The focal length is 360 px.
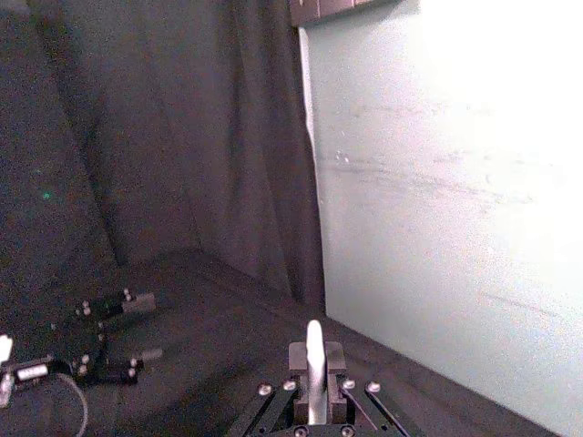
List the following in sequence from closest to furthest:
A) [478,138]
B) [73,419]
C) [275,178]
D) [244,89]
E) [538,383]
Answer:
1. [73,419]
2. [478,138]
3. [538,383]
4. [244,89]
5. [275,178]

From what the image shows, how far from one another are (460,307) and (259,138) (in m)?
0.563

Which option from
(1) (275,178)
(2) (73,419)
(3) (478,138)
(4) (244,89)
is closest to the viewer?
(2) (73,419)

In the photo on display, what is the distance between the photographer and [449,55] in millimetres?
593

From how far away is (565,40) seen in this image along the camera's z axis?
1.581ft

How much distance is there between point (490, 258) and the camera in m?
0.639

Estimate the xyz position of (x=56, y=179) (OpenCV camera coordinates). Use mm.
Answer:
(-449, -75, 682)

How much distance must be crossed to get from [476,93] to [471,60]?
5.2 cm

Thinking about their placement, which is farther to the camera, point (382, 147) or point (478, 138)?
point (382, 147)

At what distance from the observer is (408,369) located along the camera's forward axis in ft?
1.407

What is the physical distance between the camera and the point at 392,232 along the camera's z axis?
2.558 feet

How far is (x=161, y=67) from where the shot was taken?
2.380 feet

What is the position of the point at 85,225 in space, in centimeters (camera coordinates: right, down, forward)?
(-42.5, 1.3, 73.5)

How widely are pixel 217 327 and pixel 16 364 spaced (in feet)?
0.884

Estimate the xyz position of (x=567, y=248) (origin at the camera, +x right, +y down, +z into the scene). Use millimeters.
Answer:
(426, 46, 549)

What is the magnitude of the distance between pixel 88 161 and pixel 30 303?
296 mm

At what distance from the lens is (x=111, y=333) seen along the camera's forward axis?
566 millimetres

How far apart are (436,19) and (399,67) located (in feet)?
0.318

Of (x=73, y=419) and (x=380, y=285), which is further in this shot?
(x=380, y=285)

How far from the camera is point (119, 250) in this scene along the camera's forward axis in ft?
2.622

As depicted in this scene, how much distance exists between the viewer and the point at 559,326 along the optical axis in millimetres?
588

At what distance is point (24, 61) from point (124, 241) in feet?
1.254

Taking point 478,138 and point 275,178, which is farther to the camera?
point 275,178
